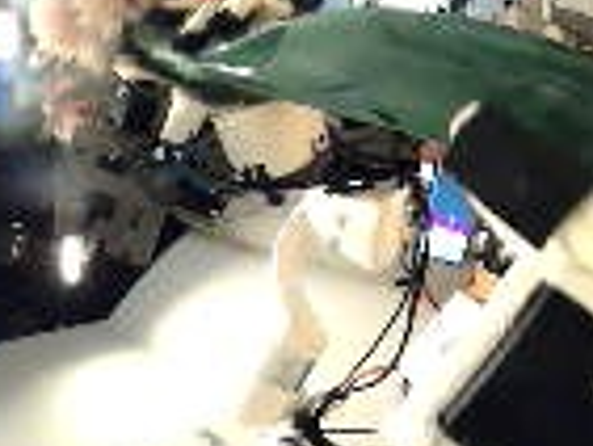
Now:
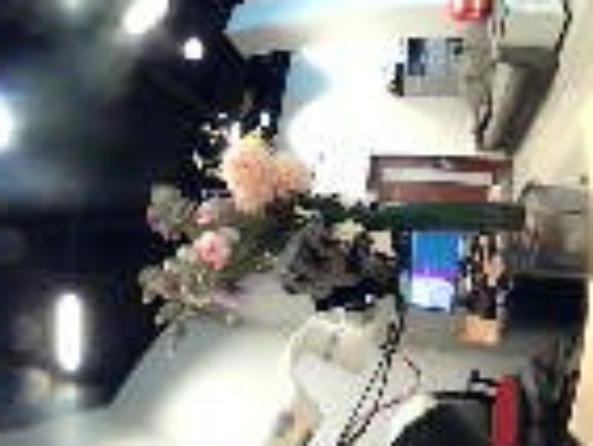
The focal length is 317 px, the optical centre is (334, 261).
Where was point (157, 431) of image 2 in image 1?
[154, 349]
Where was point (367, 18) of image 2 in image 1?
out of view
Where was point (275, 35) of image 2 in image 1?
out of view
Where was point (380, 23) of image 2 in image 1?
out of view
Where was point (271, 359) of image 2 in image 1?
[274, 289]
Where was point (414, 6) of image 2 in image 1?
out of view
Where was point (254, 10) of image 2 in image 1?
out of view
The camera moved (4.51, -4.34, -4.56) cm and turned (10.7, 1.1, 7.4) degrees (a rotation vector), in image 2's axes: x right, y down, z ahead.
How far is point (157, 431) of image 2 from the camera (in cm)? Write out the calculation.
In image 1: (154, 349)
Lens distortion: too large to triangulate
Depth by eye ≈ 212.3 cm
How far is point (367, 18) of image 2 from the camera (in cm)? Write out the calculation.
In image 1: out of view, so can't triangulate
Depth by eye ≈ 333.7 cm
